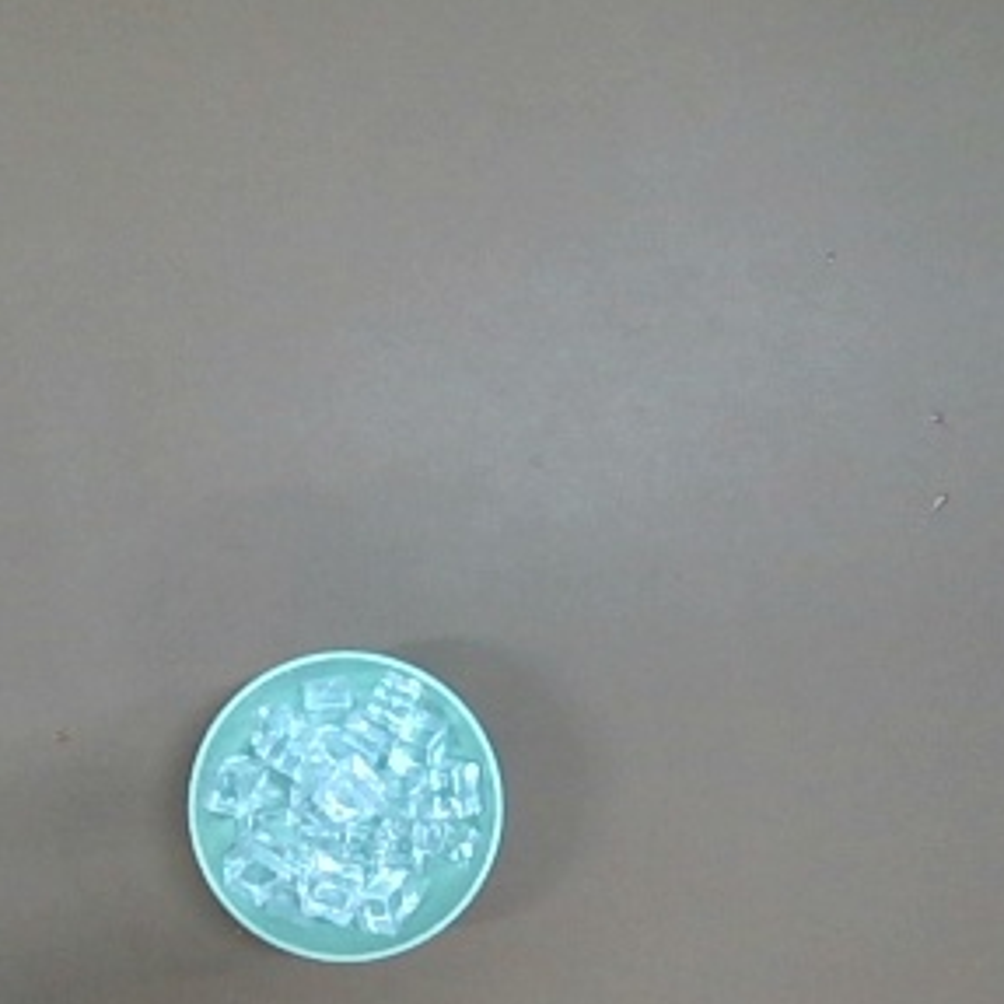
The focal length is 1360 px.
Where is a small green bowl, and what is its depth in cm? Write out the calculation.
Pixel: (456, 886)
Opposite edges: (348, 652), (348, 960)
Apparent span = 960 - 652 = 308 px
True span ≈ 13.4 cm
Distance = focal length · true span / apparent span = 1360 · 13.4 / 308 = 59.2 cm
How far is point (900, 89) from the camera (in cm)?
61.5
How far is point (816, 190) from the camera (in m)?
0.617
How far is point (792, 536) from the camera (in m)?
0.628
